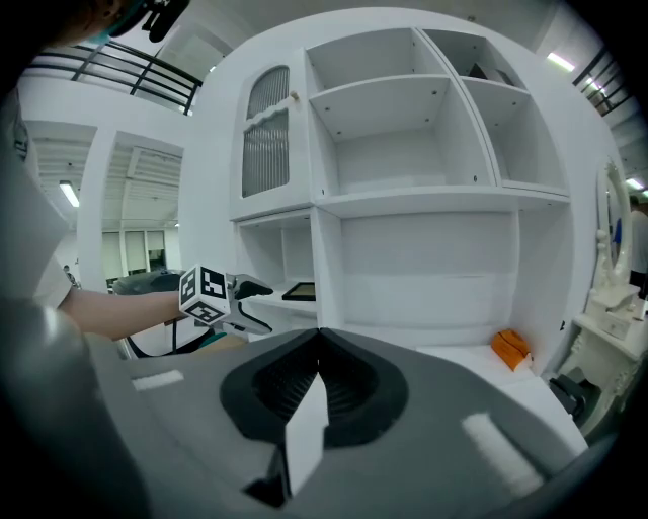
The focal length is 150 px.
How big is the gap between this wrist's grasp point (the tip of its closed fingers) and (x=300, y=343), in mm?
21

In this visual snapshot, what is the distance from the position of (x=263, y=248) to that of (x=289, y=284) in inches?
7.15

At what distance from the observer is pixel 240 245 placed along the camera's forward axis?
46.2 cm

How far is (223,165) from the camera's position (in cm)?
81.9

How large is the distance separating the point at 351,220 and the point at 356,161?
22.9cm

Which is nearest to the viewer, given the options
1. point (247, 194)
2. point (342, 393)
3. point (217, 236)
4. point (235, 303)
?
point (342, 393)

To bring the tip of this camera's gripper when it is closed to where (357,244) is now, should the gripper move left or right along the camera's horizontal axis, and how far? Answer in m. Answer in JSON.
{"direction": "right", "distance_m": 0.139}

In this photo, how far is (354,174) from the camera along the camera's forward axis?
1.742 ft

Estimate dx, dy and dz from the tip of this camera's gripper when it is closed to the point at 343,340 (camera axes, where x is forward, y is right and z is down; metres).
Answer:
(-0.019, 0.020, -0.001)

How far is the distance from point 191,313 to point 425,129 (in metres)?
0.840

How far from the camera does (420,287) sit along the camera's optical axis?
485mm

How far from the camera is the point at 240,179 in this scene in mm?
418

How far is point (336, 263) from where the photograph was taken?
489mm

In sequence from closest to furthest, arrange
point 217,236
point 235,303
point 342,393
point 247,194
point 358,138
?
1. point 342,393
2. point 235,303
3. point 247,194
4. point 358,138
5. point 217,236

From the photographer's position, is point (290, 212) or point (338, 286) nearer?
point (290, 212)

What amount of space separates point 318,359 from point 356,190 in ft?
1.825

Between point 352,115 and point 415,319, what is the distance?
2.437 ft

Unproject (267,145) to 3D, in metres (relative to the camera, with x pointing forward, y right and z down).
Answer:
(0.372, -0.157, -0.317)

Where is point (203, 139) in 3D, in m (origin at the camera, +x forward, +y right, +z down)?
(0.936, -1.039, -1.014)

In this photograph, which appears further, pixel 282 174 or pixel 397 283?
pixel 397 283

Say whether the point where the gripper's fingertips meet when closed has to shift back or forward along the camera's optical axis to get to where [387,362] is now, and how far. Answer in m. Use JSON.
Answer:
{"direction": "back", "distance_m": 0.045}

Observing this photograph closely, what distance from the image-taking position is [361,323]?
57.8 centimetres

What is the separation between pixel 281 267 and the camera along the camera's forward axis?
2.174ft

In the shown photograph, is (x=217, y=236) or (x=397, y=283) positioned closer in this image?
(x=397, y=283)

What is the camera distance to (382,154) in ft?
1.587

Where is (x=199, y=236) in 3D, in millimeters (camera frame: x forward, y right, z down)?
(999, -947, -148)

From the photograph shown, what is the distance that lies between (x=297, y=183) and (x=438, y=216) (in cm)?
46.8
